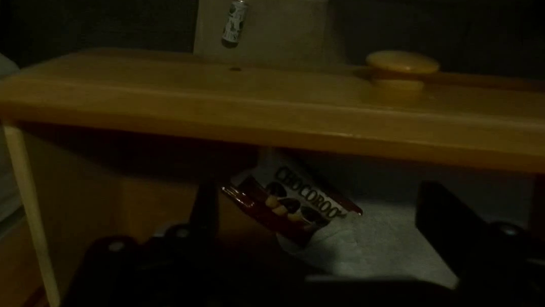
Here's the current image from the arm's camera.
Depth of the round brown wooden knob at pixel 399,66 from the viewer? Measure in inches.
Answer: approximately 9 inches
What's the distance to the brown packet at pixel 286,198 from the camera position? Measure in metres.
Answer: approximately 0.34 metres
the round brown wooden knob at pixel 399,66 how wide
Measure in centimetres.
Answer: approximately 4 centimetres
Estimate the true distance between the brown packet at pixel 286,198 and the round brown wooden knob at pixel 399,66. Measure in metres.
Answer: approximately 0.16 metres
